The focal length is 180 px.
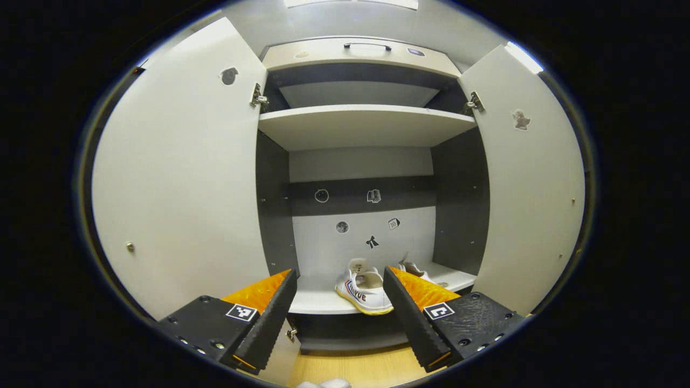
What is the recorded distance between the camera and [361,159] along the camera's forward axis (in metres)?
0.552

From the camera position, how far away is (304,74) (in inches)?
12.16

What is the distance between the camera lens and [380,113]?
30.5cm

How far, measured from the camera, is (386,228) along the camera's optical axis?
55.0 centimetres

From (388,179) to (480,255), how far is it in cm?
38.7

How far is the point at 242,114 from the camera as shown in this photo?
0.214 meters

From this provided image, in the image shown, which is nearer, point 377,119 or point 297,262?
point 377,119

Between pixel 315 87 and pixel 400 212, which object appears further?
pixel 400 212

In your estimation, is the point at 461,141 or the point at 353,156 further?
the point at 353,156

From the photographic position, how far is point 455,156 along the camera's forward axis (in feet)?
1.318

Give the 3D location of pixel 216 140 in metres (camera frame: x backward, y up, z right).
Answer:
(-0.165, 0.081, -0.164)

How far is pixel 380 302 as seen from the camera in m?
0.248

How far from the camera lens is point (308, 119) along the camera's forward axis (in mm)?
308

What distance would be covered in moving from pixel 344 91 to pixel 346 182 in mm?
326

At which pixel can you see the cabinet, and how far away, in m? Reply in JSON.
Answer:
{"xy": [361, 126], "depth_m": 0.374}

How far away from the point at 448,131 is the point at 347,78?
12.15 inches

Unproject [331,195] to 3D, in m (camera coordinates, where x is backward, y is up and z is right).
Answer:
(-0.542, 0.003, -0.039)

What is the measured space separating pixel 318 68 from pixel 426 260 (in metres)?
0.753
